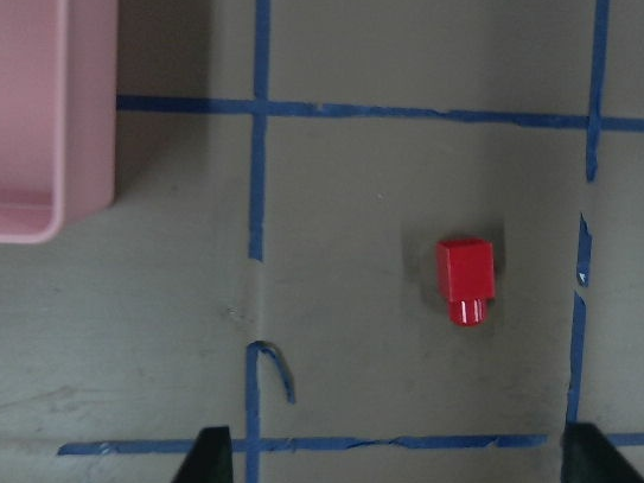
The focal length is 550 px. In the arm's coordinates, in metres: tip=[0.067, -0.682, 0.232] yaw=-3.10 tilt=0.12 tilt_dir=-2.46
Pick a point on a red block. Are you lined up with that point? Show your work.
Red block: at (465, 260)
Going straight down, the gripper lands at: (340, 309)
Gap right in the image ≈ 0.082 m
Gap up in the image ≈ 0.035 m
Image right, in the arm's axes = (cos(yaw), sin(yaw)) = (cos(-3.10), sin(-3.10)) = (-0.999, -0.042)
Image up, in the arm's axes = (-sin(yaw), cos(yaw)) = (0.042, -0.999)
Move = gap right * image right + gap up * image up = 0.082 * (-0.999, -0.042) + 0.035 * (0.042, -0.999) = (-0.080, -0.038) m
New position = tip + move = (0.067, -0.682) + (-0.080, -0.038) = (-0.013, -0.720) m
Distance to move = sqrt((-0.080)^2 + (-0.038)^2) = 0.089 m
Lined up (within 0.02 m)? 0.089 >= 0.02, so no
